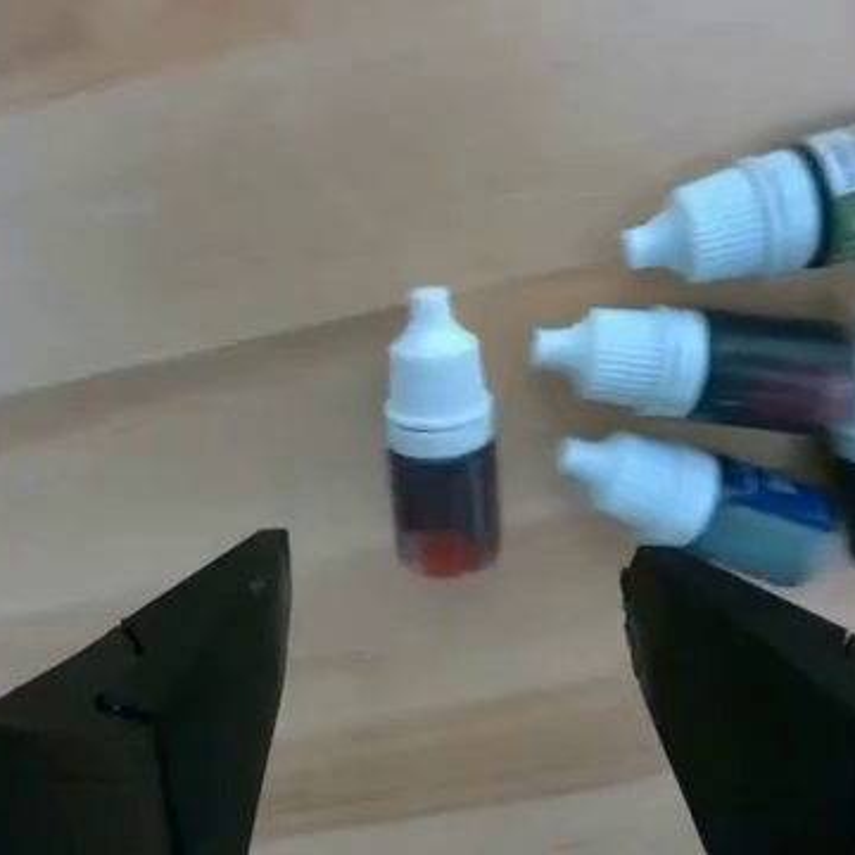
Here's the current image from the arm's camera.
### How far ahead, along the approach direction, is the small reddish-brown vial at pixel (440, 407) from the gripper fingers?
0.018 m

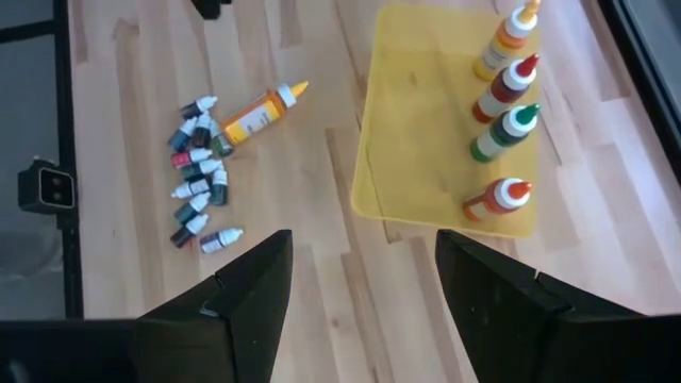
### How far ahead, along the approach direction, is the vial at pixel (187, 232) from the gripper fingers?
0.258 m

